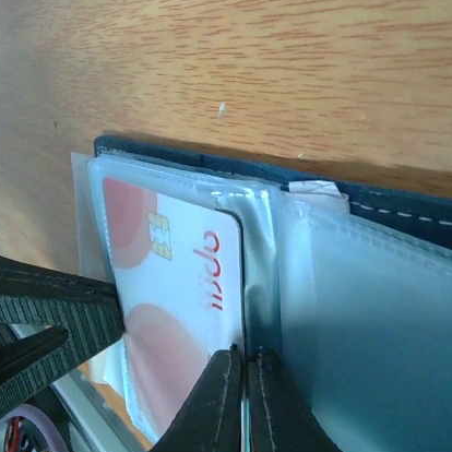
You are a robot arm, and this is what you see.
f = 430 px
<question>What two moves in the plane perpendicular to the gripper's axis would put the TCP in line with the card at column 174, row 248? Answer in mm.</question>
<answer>Left by 17 mm, up by 22 mm</answer>
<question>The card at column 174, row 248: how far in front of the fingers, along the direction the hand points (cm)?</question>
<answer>About 1.6 cm</answer>
